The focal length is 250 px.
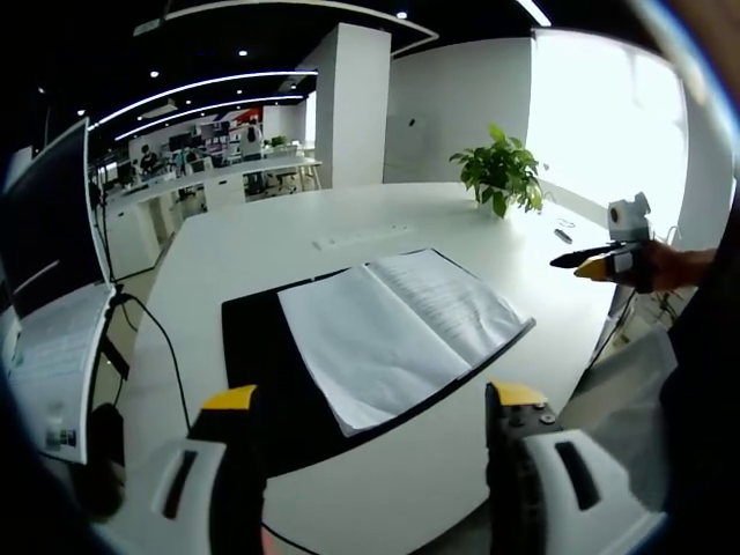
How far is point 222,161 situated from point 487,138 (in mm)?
4558

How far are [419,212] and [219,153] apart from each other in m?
4.775

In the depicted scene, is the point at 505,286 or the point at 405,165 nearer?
the point at 505,286

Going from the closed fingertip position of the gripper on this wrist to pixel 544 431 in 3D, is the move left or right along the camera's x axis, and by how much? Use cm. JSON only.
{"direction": "right", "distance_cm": 5.4}

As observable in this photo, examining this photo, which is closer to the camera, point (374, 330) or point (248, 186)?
point (374, 330)

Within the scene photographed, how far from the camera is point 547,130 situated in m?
1.646

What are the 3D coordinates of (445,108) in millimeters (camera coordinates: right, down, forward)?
(929, -2180, 2486)

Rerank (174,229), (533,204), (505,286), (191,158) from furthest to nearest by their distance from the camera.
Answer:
(191,158), (174,229), (533,204), (505,286)

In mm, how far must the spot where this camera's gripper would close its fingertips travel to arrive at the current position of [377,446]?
154

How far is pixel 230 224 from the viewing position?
0.718 metres

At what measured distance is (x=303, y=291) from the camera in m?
0.428

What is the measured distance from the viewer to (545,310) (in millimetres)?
407

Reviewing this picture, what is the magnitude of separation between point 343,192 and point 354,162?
2031 mm

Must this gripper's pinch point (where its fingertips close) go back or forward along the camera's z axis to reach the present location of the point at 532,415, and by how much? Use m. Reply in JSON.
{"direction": "back", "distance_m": 0.049}

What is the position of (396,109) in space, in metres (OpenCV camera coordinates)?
(0.350, -2.607, 3.120)

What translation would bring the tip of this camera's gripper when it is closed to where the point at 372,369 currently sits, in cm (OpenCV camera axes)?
(-0.4, 5.8, 18.1)

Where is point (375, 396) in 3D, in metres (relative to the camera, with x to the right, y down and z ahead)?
(0.002, 0.139, 0.263)

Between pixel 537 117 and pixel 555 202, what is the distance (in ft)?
3.056

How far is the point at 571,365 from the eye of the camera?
0.934 feet

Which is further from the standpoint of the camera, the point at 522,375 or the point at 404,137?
the point at 404,137

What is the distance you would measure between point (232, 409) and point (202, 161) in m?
3.590

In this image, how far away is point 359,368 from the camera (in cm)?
29.8

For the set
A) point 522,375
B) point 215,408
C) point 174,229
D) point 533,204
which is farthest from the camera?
point 174,229

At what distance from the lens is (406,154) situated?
10.726 feet

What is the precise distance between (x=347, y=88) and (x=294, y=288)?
9.242 feet

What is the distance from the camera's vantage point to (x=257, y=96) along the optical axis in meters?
4.651

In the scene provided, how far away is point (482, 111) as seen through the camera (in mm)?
2129
